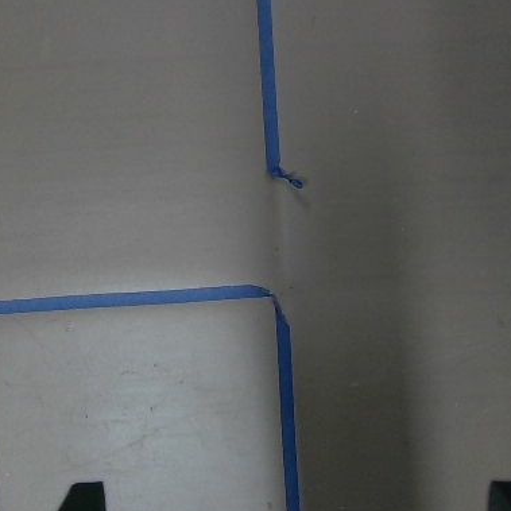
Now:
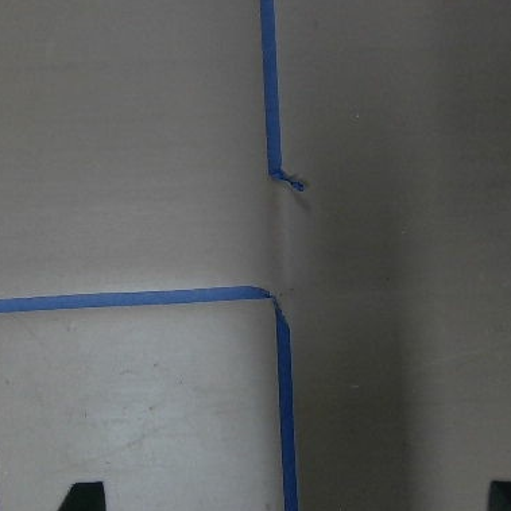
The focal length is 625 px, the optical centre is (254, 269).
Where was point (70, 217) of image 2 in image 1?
[68, 218]
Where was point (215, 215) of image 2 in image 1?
[213, 213]
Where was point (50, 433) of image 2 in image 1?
[51, 434]
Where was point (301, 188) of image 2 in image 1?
[300, 185]
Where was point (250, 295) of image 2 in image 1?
[249, 294]
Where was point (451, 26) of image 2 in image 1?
[449, 19]
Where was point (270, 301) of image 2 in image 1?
[269, 299]
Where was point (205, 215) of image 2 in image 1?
[203, 213]
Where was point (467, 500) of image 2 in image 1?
[469, 497]
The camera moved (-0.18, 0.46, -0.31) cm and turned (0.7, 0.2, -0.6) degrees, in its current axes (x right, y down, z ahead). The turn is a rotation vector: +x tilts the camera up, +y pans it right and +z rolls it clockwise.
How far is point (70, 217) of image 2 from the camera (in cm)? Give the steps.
In image 1: (68, 218)
Lens distortion: small
Without the rotation = (68, 218) rotated by (-0.7, -0.2, 0.6) degrees = (66, 224)
Shift in y = 224 - 217 = 7 px, too small to triangulate
Depth ~ 46.1 cm
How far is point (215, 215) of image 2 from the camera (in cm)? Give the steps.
In image 1: (213, 213)
Lens distortion: small
Without the rotation = (213, 213) rotated by (-0.7, -0.2, 0.6) degrees = (211, 220)
Shift in y = 220 - 215 = 5 px, too small to triangulate
Depth ~ 46.0 cm
